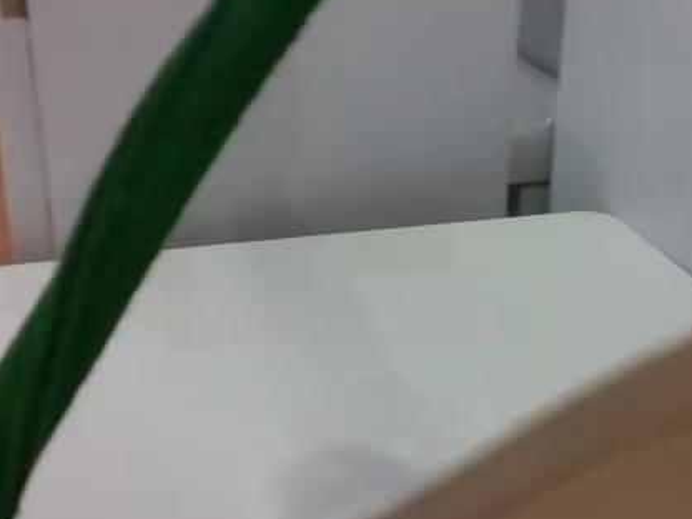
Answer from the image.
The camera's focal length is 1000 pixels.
What distance is there between the table @ (313, 335) and the spot at (163, 0) (cm)? (Use "NOT_FOUND" if it's out of view.)
24.7 centimetres
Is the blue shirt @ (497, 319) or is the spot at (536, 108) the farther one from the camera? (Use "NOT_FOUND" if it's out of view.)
NOT_FOUND
